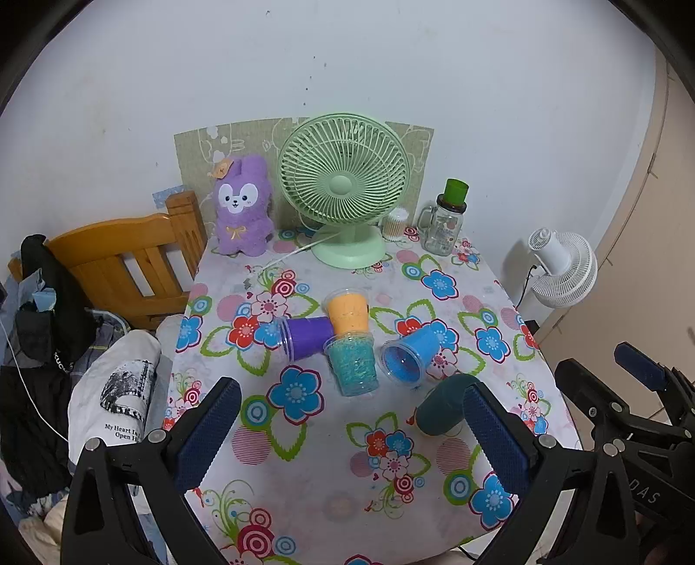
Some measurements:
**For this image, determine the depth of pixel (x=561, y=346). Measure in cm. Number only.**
116.5

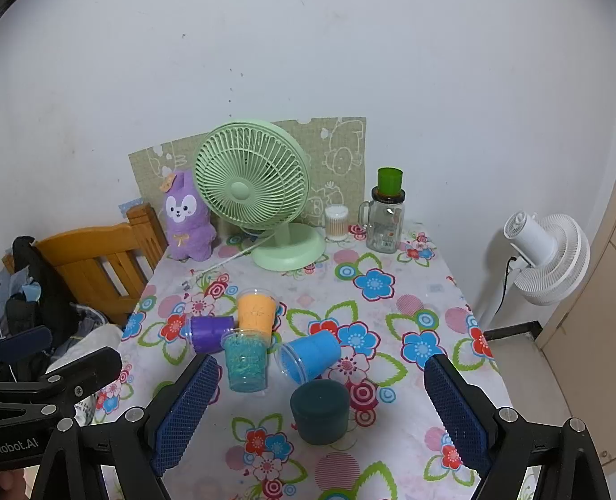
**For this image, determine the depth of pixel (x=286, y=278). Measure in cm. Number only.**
58.1

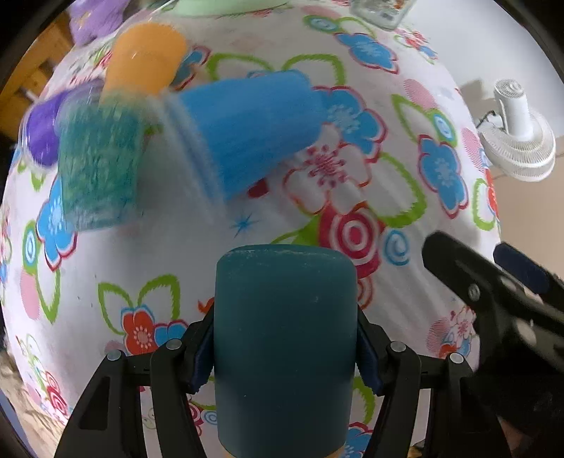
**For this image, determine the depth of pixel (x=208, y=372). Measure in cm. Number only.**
7.6

